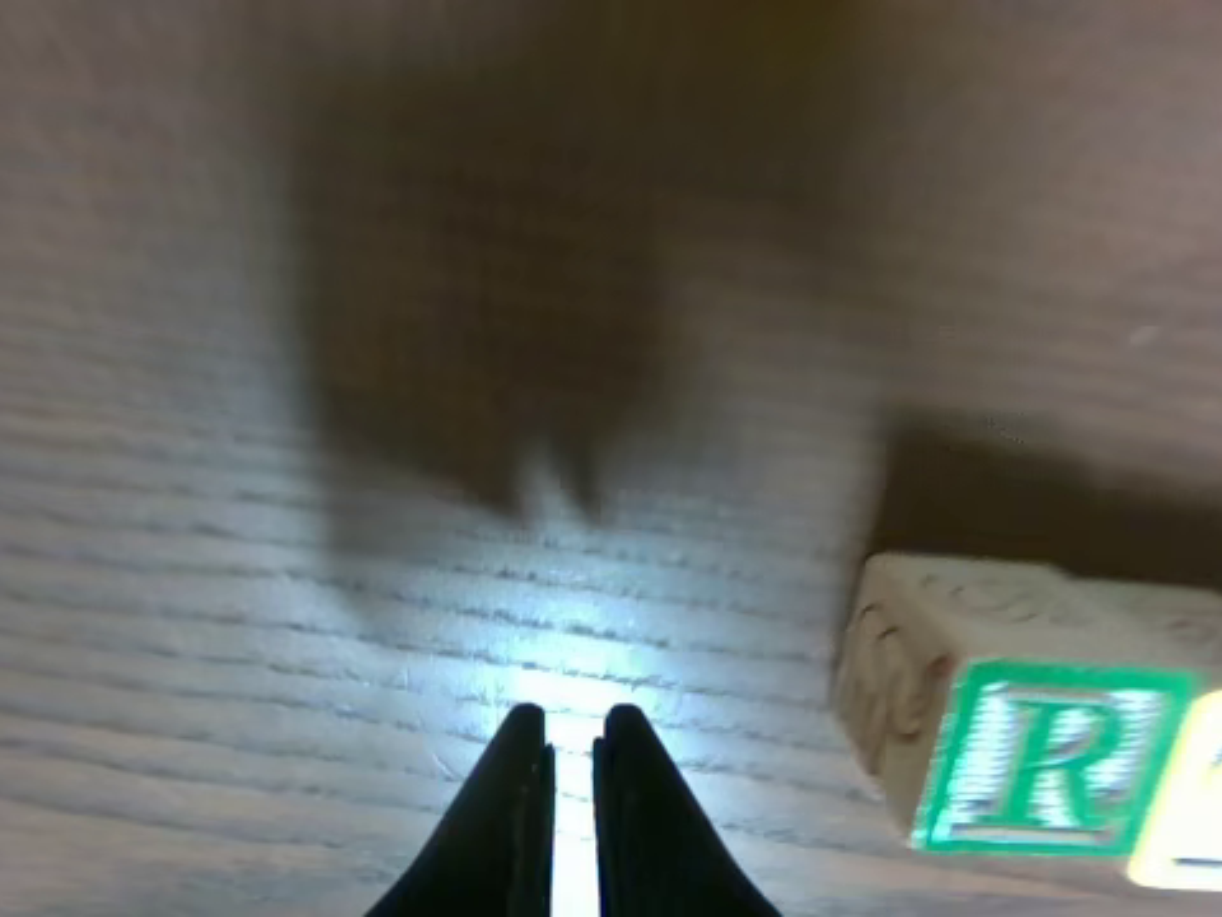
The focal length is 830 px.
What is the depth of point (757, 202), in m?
0.11
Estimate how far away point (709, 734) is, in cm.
13.1
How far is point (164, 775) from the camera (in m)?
0.13
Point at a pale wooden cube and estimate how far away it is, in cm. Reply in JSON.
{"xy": [1014, 689], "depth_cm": 9.6}
